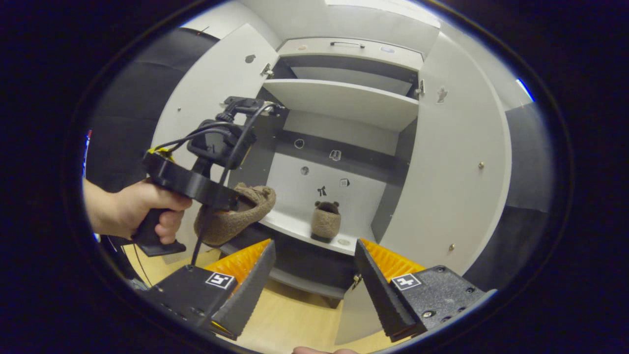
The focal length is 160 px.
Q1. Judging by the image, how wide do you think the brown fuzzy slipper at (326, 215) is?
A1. 6.8 centimetres

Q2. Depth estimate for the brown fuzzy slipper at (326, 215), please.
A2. 35.9 centimetres

